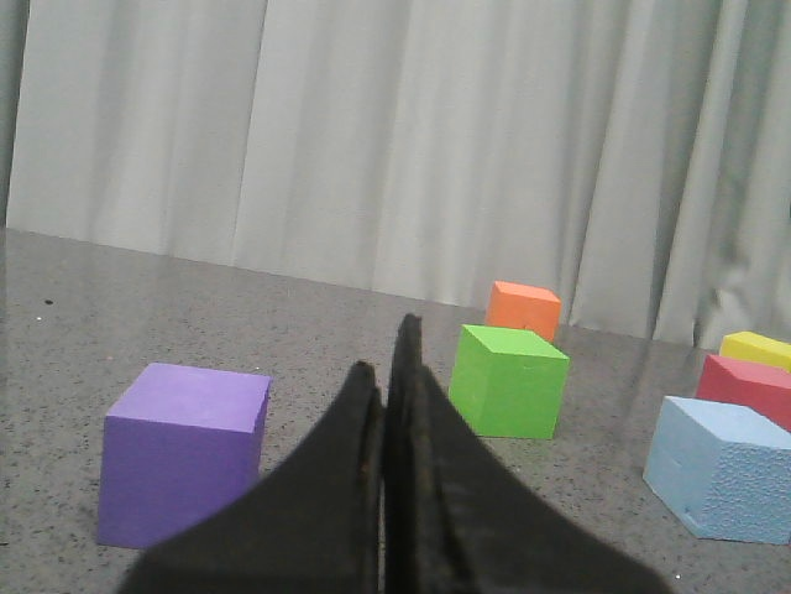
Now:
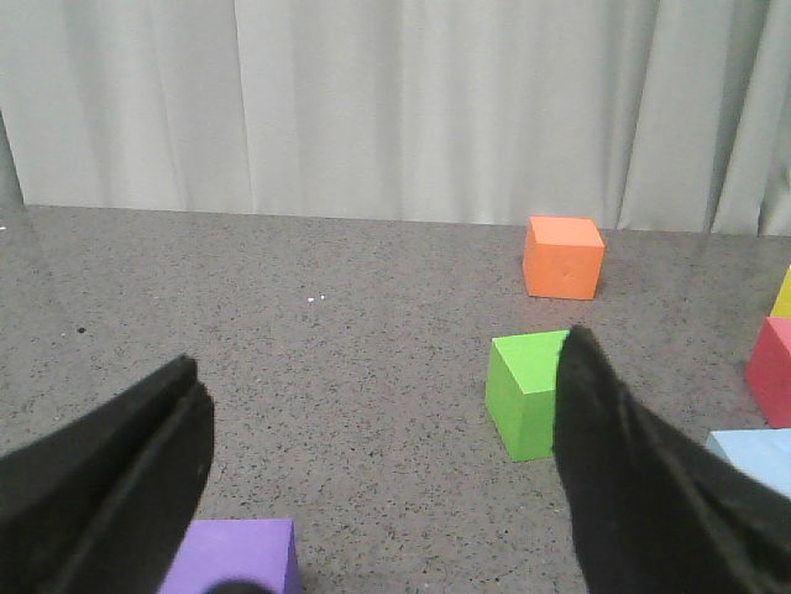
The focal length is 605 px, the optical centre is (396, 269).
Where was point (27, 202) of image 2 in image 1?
[8, 225]
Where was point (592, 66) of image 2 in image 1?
[552, 173]
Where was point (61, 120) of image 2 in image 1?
[69, 152]
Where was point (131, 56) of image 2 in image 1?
[154, 106]
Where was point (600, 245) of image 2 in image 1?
[556, 302]
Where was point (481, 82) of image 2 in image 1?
[458, 173]
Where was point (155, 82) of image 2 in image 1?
[169, 131]
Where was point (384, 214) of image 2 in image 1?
[355, 283]
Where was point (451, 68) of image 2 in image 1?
[433, 158]
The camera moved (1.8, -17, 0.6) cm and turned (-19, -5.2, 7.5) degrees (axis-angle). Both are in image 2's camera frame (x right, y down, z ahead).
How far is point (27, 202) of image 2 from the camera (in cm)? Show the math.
Same point in image 1: (8, 225)
Lens distortion: small
Corrected for the turn = (8, 225) rotated by (19, 5.2, -7.5) degrees = (43, 70)
Disparity in y = 70 - 202 = -132 px
Pixels from centre = 70 - 269 = -199 px
Depth = (focal length * move down - pixels from centre * move ahead) / disparity = (605 * (-17) - (-199) * 0.6) / (-132) = (-10285 - (-119.4)) / (-132) = -10165.6 / (-132) = 77.0 cm
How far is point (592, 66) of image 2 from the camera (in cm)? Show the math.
Same point in image 1: (552, 173)
Lens distortion: small
Corrected for the turn = (552, 173) rotated by (19, 5.2, -7.5) degrees = (606, -87)
Disparity in y = -87 - 66 = -153 px
Pixels from centre = -87 - 269 = -356 px
Depth = (focal length * move down - pixels from centre * move ahead) / disparity = (605 * (-17) - (-356) * 0.6) / (-153) = (-10285 - (-213.6)) / (-153) = -10071.4 / (-153) = 65.8 cm
